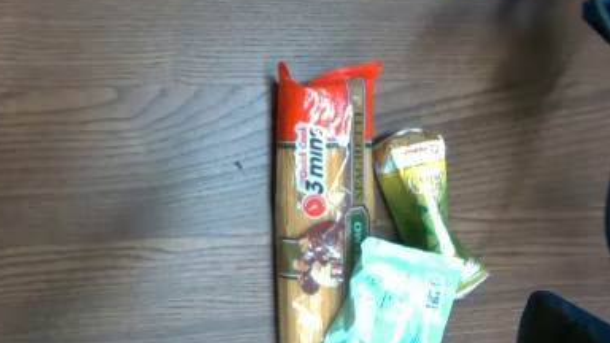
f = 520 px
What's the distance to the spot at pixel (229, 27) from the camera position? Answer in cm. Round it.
about 43 centimeters

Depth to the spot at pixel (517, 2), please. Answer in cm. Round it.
about 52 centimeters

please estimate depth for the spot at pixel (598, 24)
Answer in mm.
about 412 millimeters

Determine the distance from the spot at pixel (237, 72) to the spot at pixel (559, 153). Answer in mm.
about 320 millimeters

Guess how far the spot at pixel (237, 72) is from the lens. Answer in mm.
about 433 millimeters

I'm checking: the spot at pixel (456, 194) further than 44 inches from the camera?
no

